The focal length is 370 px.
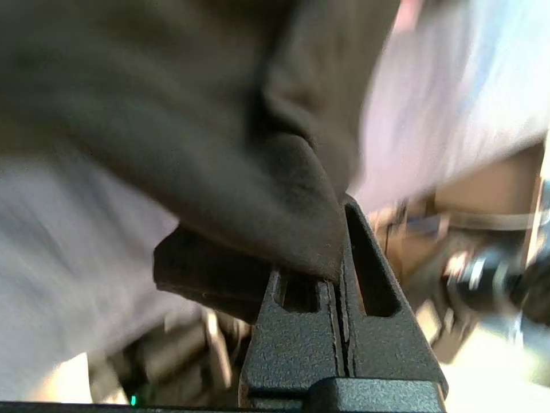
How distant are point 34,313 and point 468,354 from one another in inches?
22.65

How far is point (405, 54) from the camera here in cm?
34.2

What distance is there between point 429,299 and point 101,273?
475mm

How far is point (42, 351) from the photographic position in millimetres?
189

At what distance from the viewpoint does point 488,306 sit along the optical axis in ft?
1.634

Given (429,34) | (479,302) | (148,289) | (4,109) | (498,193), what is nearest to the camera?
(4,109)

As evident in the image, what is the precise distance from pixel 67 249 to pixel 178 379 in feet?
1.770

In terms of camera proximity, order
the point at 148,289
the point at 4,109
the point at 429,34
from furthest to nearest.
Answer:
the point at 429,34 > the point at 148,289 > the point at 4,109

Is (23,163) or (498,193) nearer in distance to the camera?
(23,163)

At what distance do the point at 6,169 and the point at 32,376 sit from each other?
0.351ft

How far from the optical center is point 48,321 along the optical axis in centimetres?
18.6

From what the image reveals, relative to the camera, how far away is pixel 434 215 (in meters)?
1.340

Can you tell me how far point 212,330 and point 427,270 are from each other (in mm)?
382

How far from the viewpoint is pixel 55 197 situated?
17.1 centimetres

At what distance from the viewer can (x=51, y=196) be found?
0.170 m

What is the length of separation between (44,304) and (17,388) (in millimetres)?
46

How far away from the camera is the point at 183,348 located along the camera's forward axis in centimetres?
63.5

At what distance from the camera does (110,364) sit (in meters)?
0.560

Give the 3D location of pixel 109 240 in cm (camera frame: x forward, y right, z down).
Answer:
(19.3, -8.4, 1.7)

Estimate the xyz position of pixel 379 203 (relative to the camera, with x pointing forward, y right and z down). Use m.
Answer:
(0.404, 0.115, -0.003)

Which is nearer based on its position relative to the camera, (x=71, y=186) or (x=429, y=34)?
(x=71, y=186)

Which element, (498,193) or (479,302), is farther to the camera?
(498,193)

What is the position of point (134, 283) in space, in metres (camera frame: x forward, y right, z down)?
(0.210, -0.078, 0.043)
